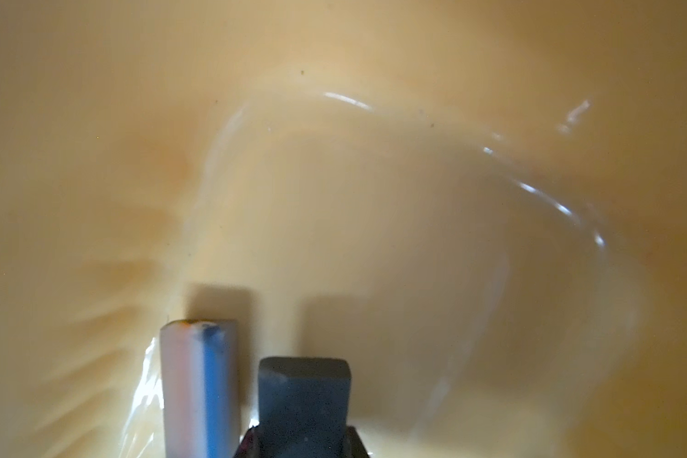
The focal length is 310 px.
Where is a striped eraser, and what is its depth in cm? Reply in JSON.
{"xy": [198, 344], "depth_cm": 9.2}
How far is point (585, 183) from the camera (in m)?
0.082
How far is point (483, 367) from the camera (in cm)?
9.9
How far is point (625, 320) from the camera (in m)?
0.091
